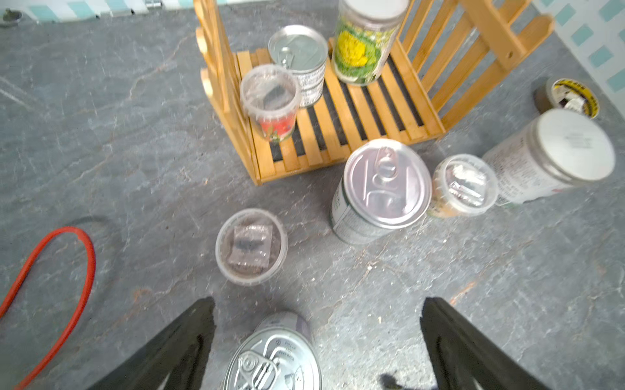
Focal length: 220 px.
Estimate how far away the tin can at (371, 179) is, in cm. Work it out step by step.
Real size ≈ 7.2 cm
Opposite edges: (358, 148), (393, 230)
Apparent size = √((393 - 358)² + (230 - 148)²) = 89 px
Depth = focal length · real size / apparent size = 220 · 7.2 / 89 = 17.8 cm
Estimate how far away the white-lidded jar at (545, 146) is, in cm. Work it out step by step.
Real size ≈ 8.2 cm
Opposite edges: (537, 118), (559, 192)
Apparent size = √((559 - 537)² + (192 - 118)²) = 77 px
Depth = focal length · real size / apparent size = 220 · 8.2 / 77 = 23.4 cm
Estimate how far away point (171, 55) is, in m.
0.363
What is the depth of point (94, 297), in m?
0.244
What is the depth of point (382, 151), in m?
0.195
